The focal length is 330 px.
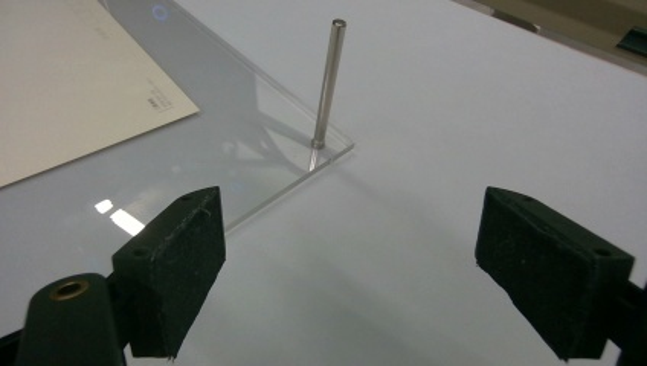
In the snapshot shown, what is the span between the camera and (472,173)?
7.56 inches

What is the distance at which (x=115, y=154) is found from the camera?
0.517 feet

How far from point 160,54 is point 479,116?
0.22 m

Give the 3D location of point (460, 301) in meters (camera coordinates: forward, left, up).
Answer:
(0.140, -0.058, -0.050)

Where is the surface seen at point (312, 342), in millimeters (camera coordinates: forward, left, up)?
(120, 4, -58)

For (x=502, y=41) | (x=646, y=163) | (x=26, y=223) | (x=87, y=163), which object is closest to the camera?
(x=26, y=223)

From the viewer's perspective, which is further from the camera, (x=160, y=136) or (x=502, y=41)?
(x=502, y=41)

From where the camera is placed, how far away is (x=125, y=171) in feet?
0.50

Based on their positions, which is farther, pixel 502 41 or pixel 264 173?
pixel 502 41

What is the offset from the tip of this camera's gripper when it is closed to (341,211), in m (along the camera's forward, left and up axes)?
(0.047, 0.000, -0.007)

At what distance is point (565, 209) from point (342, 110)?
0.14m

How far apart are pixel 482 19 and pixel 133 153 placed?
35.3 cm

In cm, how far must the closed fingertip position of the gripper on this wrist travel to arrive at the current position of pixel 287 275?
4.5

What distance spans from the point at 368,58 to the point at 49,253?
226 millimetres

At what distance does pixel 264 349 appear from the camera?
116 mm

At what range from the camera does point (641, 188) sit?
210 mm

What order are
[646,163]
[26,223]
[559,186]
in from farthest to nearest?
[646,163] → [559,186] → [26,223]

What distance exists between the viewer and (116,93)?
0.602ft

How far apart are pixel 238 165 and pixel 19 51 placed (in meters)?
0.15

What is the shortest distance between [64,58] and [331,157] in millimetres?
169

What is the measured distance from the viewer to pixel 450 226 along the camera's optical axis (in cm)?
16.4

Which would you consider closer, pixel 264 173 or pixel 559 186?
pixel 264 173

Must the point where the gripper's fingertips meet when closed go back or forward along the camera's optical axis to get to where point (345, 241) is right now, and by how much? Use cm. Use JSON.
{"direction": "forward", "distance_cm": 3.7}

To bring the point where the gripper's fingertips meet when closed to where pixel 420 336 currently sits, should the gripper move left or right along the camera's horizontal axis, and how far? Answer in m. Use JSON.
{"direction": "right", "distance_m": 0.029}

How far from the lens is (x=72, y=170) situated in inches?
5.84

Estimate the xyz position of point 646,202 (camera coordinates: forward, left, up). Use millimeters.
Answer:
(202, -197, -12)

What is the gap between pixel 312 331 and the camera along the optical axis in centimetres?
12.2
